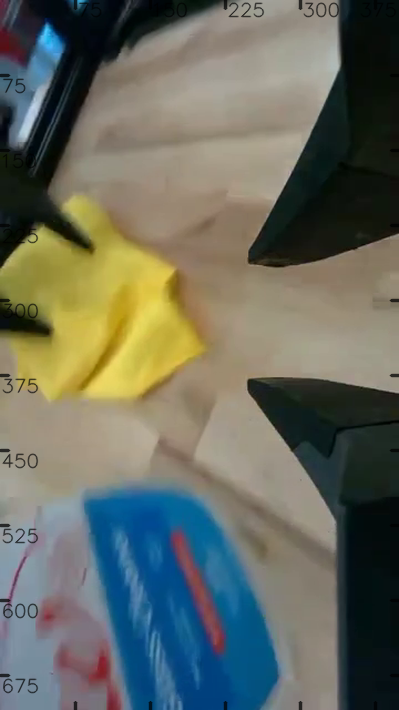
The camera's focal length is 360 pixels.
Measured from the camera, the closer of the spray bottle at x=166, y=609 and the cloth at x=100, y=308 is the spray bottle.
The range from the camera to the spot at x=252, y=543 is 7 inches.
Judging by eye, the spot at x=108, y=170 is 14 inches from the camera.
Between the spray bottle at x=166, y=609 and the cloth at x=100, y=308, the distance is 8 inches.
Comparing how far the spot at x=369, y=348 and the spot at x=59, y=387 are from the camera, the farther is the spot at x=59, y=387.
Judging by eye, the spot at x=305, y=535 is 7 inches from the camera.
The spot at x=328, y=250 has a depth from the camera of 4 inches.
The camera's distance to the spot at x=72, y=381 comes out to 10 inches.
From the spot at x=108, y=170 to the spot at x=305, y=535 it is 14 inches.
